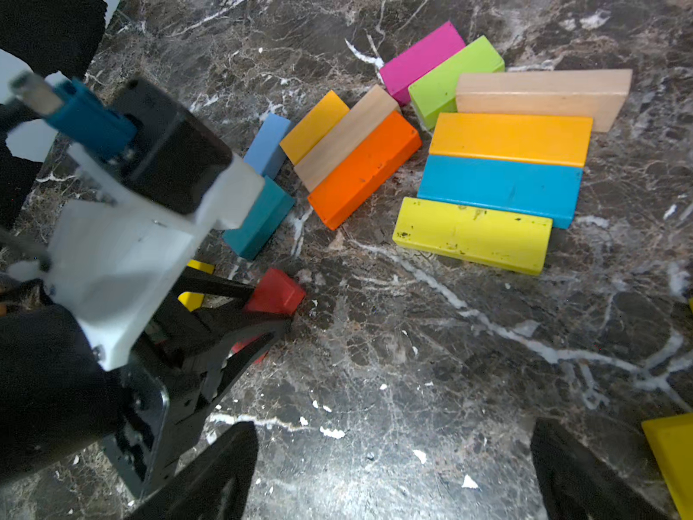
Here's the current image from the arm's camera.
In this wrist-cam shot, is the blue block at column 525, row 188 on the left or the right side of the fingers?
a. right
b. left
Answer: a
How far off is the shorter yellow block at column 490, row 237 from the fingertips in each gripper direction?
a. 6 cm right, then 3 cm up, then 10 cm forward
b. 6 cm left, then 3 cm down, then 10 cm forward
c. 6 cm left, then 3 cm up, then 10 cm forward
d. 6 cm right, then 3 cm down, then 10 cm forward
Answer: a
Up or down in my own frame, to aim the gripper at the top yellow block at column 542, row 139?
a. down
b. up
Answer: b
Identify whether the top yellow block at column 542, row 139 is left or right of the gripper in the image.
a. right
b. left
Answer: a
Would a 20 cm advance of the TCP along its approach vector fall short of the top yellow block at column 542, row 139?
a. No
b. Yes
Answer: a
